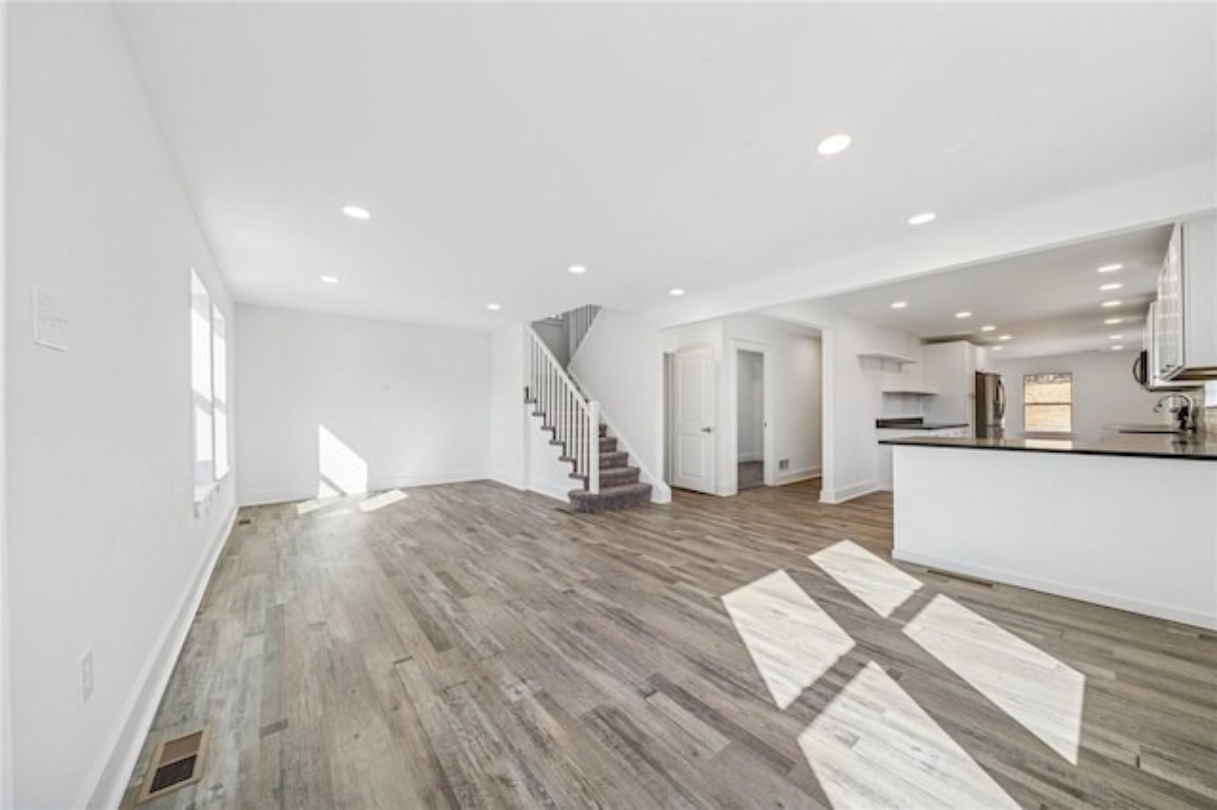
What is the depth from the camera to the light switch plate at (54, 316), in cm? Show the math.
Edges: (51, 291), (51, 349)
True size across the line of sight ≈ 15.0 cm
Size in the image = 349 - 291 = 58 px
Focal length ≈ 450 px
Depth = focal length · true size / size in the image = 450 · 15.0 / 58 = 116.4 cm
